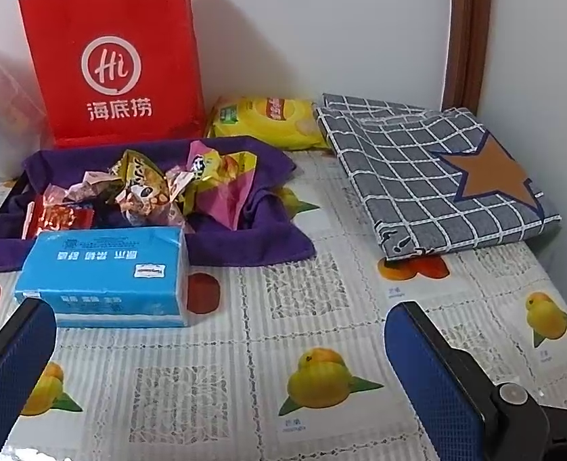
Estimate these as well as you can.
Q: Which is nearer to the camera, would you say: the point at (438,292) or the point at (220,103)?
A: point at (438,292)
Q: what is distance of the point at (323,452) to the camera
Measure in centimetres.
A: 28.2
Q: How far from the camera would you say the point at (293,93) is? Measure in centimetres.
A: 68.1
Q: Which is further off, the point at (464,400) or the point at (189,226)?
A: point at (189,226)
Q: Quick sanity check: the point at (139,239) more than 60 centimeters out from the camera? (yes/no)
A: no
